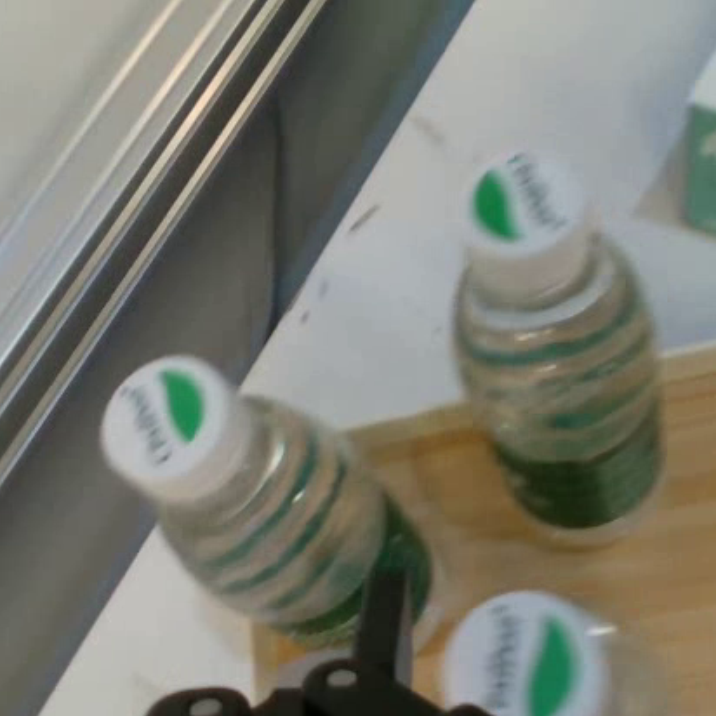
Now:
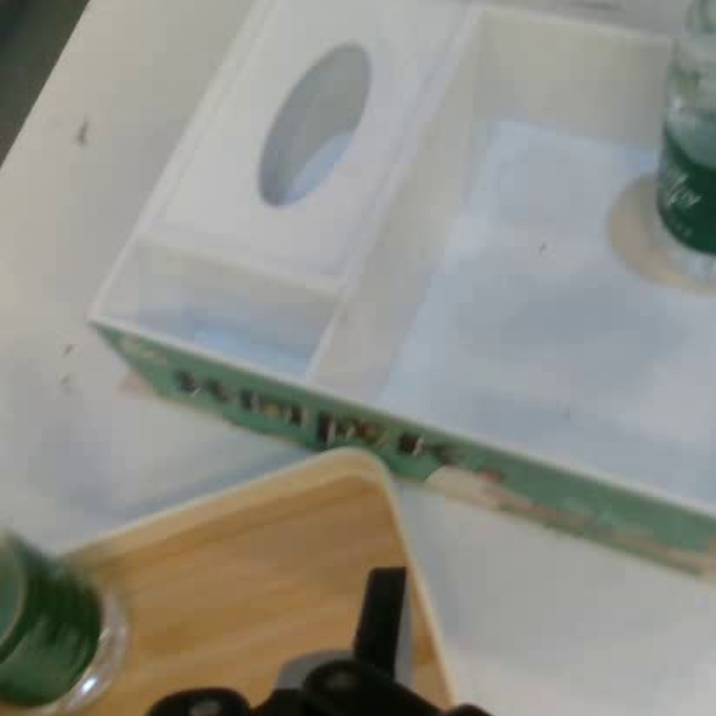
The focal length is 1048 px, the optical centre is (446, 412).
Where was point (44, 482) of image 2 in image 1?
hidden
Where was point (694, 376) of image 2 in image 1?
out of view
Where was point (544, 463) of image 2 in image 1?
out of view
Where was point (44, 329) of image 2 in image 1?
[543, 144]
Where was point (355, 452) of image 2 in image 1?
out of view
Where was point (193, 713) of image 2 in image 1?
on the gripper
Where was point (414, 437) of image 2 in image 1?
out of view
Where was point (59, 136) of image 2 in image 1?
out of view
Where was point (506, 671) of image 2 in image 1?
out of view
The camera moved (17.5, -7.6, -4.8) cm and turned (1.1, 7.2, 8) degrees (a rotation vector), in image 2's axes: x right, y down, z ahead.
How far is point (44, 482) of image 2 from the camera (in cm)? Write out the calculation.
Same point in image 1: hidden, so can't triangulate
Estimated depth ~ 51.6 cm
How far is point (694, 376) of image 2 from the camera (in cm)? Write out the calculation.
Same point in image 1: out of view, so can't triangulate
Estimated depth ~ 47.6 cm
